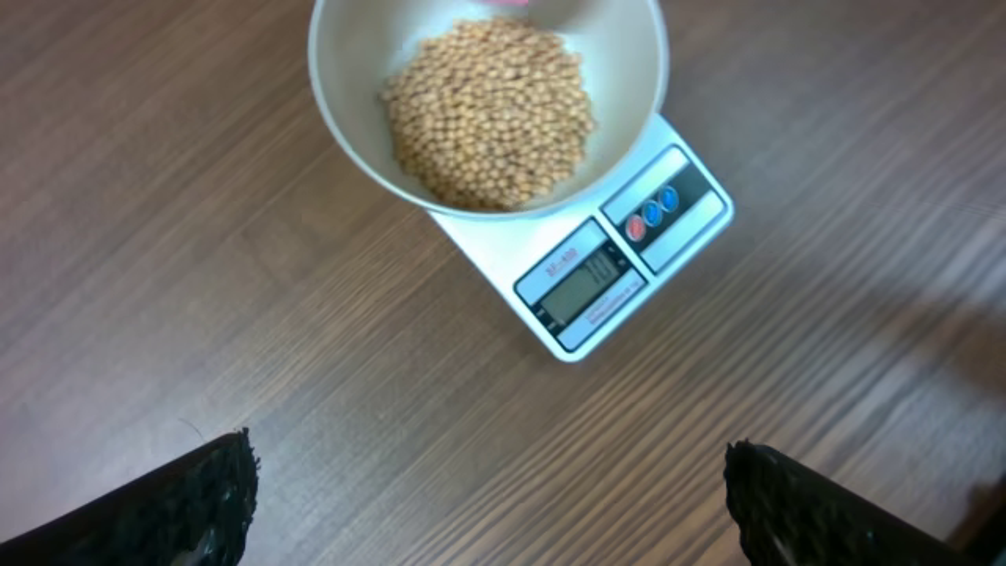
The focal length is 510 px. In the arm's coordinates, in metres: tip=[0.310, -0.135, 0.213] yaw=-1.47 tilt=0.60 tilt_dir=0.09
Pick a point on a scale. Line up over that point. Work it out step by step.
Scale: pixel (574, 264)
Where the gripper would land: (500, 391)
Offset right in the image ~ 0.045 m
Offset up in the image ~ 0.077 m
Image right, in the arm's axes = (cos(yaw), sin(yaw)) = (cos(-1.47), sin(-1.47)) = (0.101, -0.995)
Image up, in the arm's axes = (-sin(yaw), cos(yaw)) = (0.995, 0.101)
Move = offset right * image right + offset up * image up = 0.045 * (0.101, -0.995) + 0.077 * (0.995, 0.101) = (0.081, -0.037) m
New position = tip + move = (0.310, -0.135) + (0.081, -0.037) = (0.391, -0.172) m
Distance to move = sqrt(0.081**2 + (-0.037)**2) = 0.089 m
Lined up already (within 0.02 m)? 0.089 >= 0.02, so no
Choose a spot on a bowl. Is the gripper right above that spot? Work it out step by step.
Bowl: pixel (365, 36)
Where the gripper would land: (500, 391)
Offset right in the image ~ -0.075 m
Offset up in the image ~ 0.194 m
Image right, in the arm's axes = (cos(yaw), sin(yaw)) = (cos(-1.47), sin(-1.47)) = (0.101, -0.995)
Image up, in the arm's axes = (-sin(yaw), cos(yaw)) = (0.995, 0.101)
Move = offset right * image right + offset up * image up = -0.075 * (0.101, -0.995) + 0.194 * (0.995, 0.101) = (0.185, 0.094) m
New position = tip + move = (0.310, -0.135) + (0.185, 0.094) = (0.495, -0.041) m
Distance to move = sqrt(0.185**2 + 0.094**2) = 0.208 m
Lined up (within 0.02 m)? 0.208 >= 0.02, so no
